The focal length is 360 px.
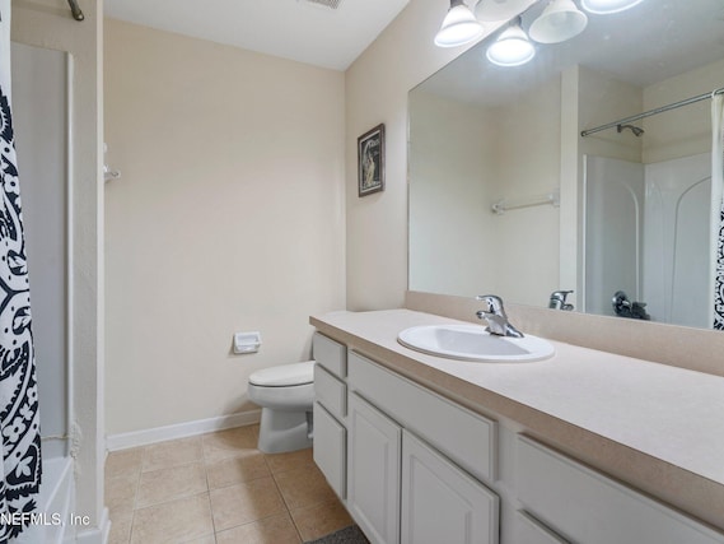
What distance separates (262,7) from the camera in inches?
75.4

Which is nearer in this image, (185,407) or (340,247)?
(185,407)

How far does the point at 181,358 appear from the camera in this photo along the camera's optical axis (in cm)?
217

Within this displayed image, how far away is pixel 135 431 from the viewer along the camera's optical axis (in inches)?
81.6

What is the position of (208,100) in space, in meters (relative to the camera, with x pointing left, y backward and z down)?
(0.95, -2.20, -1.06)

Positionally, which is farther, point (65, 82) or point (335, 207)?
point (335, 207)

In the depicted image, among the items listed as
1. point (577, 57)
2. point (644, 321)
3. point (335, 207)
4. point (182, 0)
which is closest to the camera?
point (644, 321)

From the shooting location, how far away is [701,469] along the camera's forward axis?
1.52ft

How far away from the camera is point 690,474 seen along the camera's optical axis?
0.46 meters

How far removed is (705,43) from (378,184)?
4.81 feet

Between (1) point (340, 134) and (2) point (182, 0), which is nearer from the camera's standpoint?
(2) point (182, 0)

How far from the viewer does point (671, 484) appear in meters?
0.47

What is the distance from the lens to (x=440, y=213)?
175 centimetres

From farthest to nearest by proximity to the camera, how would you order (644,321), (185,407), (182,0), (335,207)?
(335,207)
(185,407)
(182,0)
(644,321)

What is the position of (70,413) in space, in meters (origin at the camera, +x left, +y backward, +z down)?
(1.01, -1.22, 0.49)

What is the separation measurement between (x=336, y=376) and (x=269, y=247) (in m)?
1.24

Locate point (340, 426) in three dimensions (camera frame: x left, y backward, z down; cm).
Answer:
(8, -138, 59)

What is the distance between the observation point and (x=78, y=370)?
1.26m

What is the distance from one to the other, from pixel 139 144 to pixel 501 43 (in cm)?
194

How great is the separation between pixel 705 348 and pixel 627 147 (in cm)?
56

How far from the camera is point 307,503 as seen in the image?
5.24 feet

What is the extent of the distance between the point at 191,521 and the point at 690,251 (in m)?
1.96

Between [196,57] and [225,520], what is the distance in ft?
8.13
